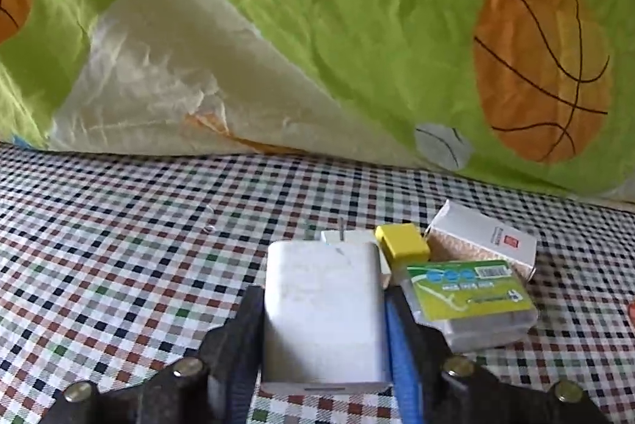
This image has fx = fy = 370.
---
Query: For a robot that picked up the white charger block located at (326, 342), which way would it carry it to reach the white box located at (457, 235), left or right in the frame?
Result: right
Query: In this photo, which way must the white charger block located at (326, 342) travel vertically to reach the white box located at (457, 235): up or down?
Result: up
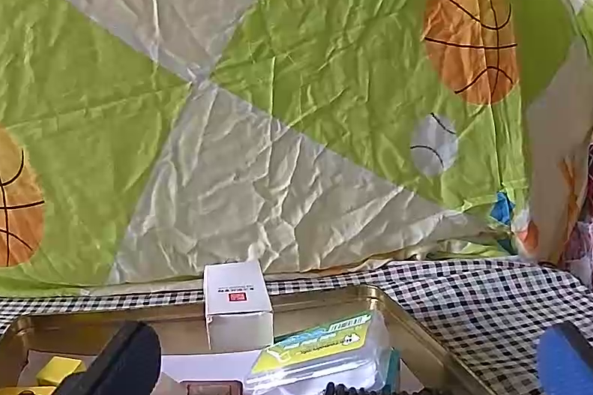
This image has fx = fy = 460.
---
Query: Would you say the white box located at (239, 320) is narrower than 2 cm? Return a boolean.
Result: False
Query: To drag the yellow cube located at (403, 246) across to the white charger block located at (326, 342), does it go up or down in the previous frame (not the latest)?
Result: down
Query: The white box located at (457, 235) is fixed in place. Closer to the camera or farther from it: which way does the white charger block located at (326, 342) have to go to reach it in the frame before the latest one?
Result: farther
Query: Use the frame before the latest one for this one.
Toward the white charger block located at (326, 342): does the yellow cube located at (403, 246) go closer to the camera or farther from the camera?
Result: closer
